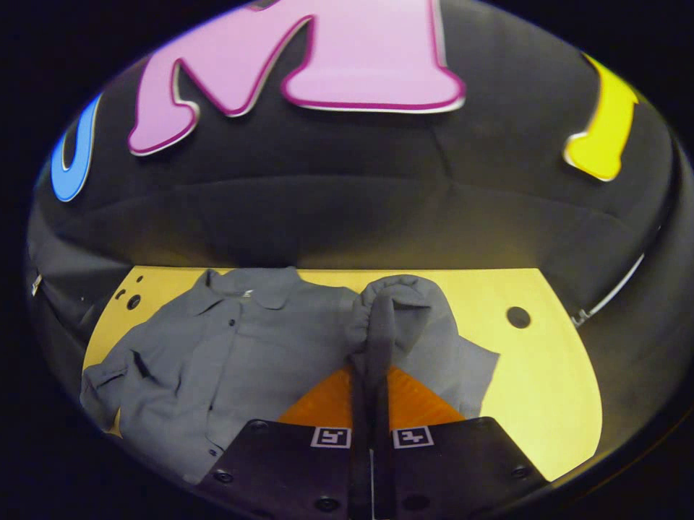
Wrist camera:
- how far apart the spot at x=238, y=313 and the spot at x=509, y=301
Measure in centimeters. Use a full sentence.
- The 3D distance between the spot at x=238, y=313 and the spot at x=509, y=301 comes to 48.6 centimeters.
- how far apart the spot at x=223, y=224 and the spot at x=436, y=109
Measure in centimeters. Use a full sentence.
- The 3D distance between the spot at x=223, y=224 and the spot at x=436, y=109 comes to 31.8 centimeters.
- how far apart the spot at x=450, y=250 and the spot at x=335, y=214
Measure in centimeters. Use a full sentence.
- The 3D distance between the spot at x=450, y=250 and the spot at x=335, y=214 comes to 20.8 centimeters.
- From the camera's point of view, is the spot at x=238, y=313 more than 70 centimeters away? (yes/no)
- no
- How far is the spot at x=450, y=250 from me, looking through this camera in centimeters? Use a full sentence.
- The depth of the spot at x=450, y=250 is 36.4 centimeters.
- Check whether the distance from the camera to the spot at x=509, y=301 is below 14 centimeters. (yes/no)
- no
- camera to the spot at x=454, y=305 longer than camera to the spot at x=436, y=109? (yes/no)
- yes
